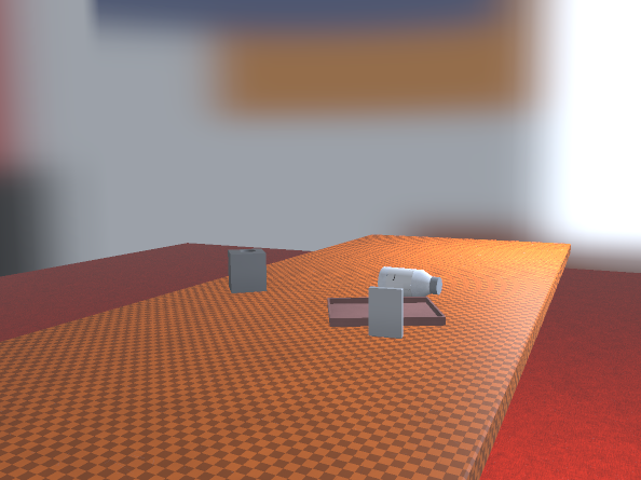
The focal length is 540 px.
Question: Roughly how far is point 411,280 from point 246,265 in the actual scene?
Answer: 30.4cm

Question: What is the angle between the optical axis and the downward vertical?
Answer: 83 deg

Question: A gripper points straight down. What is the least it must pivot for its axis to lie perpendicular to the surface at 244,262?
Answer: 90 deg

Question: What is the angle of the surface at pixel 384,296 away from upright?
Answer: 0 deg

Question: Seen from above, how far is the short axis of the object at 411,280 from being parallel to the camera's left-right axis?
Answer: 59 deg

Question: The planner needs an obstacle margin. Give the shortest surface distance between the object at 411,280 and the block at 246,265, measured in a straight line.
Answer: 21.1cm

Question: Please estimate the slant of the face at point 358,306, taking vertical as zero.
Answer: 88 deg

